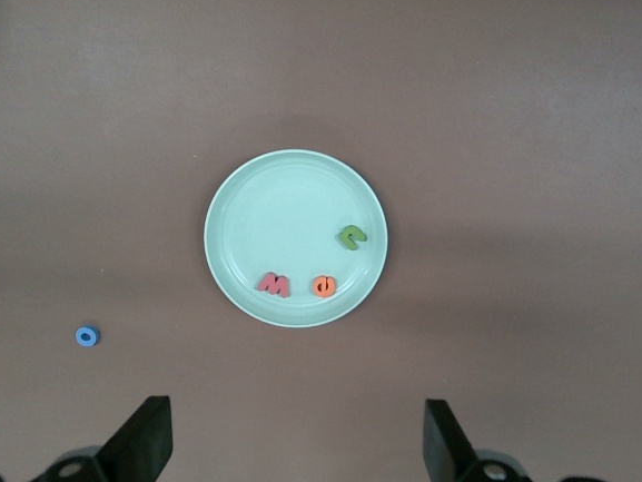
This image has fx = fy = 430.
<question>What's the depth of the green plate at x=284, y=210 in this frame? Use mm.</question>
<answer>479</answer>
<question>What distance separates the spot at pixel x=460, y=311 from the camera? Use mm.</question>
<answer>509</answer>
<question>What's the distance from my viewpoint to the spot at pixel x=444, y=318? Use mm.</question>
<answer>511</answer>
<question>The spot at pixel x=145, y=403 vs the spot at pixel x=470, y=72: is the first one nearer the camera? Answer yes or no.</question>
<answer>yes</answer>
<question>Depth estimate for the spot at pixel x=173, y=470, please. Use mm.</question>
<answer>570</answer>
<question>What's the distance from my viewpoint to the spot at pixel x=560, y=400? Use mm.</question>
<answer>534</answer>
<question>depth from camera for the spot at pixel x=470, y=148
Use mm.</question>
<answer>466</answer>
